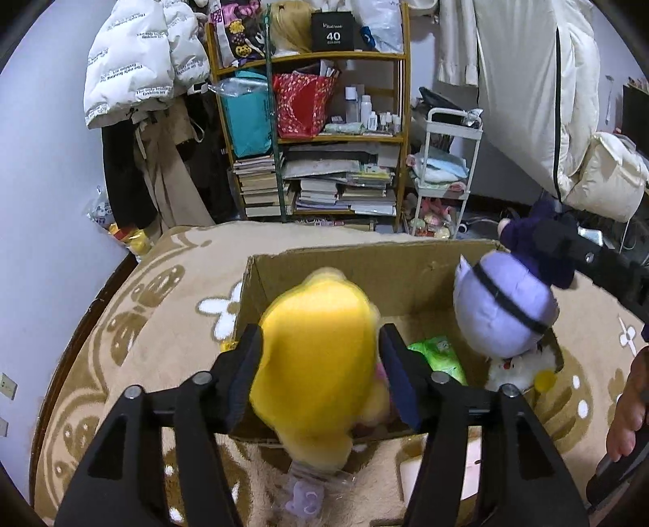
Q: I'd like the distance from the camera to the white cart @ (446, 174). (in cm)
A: 73.8 centimetres.
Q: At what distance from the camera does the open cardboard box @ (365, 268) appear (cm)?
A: 22.6 centimetres.
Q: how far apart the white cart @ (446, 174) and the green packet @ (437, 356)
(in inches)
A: 29.0 inches.
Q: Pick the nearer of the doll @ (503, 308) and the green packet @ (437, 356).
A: The doll.
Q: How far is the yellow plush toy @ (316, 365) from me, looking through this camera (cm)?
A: 10.6 centimetres.
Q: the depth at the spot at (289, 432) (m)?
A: 0.101 metres.
